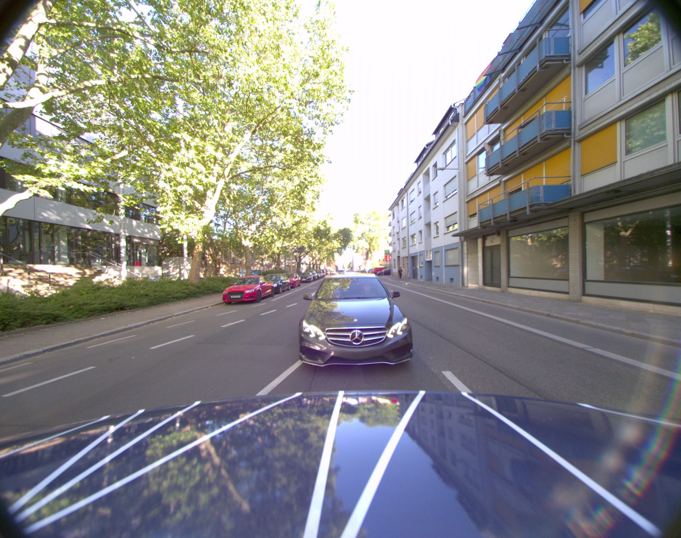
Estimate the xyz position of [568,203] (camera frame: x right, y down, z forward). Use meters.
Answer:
(7.80, -2.35, 8.24)

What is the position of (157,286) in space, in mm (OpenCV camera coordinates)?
(-9439, 782, 12232)

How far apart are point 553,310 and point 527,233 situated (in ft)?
15.6

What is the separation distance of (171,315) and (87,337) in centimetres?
306

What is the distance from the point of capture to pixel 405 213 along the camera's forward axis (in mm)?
33957

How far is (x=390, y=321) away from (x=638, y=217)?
8986 mm

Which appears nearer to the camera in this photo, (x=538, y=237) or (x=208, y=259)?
(x=538, y=237)

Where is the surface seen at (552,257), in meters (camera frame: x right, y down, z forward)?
(11.28, -0.74, 12.81)

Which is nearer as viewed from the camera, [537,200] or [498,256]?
[537,200]

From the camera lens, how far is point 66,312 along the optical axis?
7.85 metres

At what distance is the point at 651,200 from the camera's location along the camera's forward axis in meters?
6.80

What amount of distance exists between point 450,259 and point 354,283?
55.8ft

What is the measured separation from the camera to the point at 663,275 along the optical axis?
41.9 feet

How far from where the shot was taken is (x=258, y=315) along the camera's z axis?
31.0ft

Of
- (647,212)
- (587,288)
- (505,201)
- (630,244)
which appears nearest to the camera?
(647,212)

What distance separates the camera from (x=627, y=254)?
12.7 m

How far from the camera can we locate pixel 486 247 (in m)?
14.8

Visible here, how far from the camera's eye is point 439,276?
2204 centimetres

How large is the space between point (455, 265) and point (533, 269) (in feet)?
21.1

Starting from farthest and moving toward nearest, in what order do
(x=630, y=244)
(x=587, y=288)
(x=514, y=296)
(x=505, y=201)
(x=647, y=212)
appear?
(x=630, y=244)
(x=514, y=296)
(x=505, y=201)
(x=587, y=288)
(x=647, y=212)

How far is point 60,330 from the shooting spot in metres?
7.23

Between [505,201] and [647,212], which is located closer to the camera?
[647,212]

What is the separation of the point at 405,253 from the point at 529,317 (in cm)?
2724
